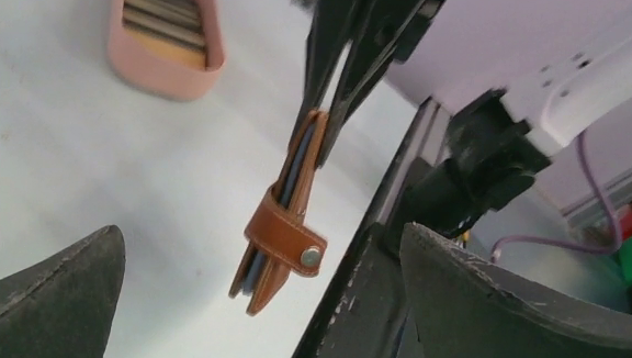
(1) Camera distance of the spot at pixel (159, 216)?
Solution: Approximately 33.4cm.
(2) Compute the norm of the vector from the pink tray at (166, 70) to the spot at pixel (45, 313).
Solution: Approximately 32.9cm.
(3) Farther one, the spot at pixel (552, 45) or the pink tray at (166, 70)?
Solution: The spot at pixel (552, 45).
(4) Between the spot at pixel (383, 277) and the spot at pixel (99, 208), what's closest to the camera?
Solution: The spot at pixel (99, 208).
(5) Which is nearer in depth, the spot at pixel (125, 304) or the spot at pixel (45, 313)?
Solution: The spot at pixel (45, 313).
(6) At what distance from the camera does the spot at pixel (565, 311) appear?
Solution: Approximately 8.4cm.
